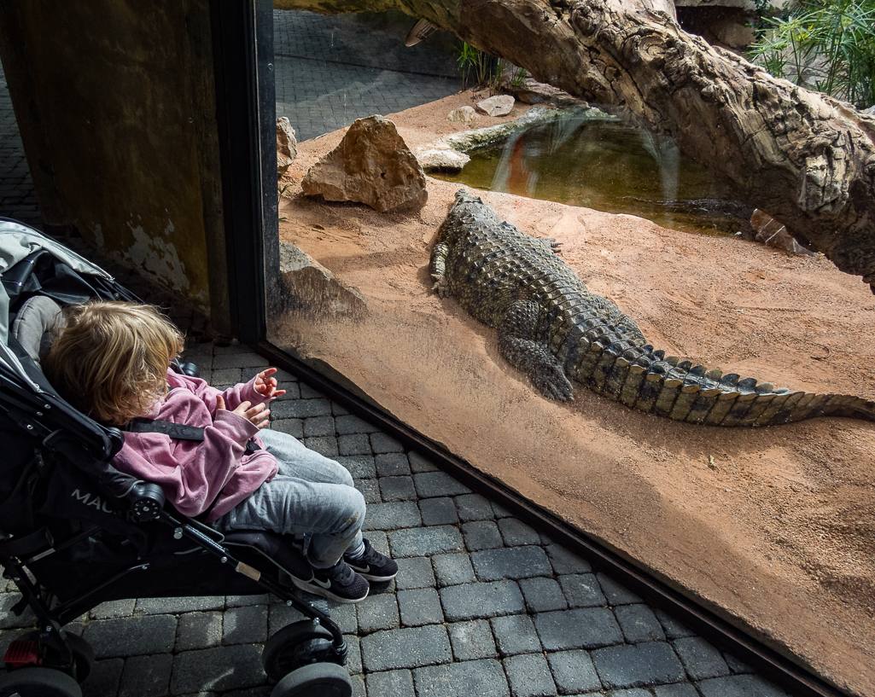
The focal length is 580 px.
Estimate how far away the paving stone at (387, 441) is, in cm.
309.6
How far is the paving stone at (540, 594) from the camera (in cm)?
244.5
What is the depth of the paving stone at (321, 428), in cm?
315.6
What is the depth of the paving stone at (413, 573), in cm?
247.9
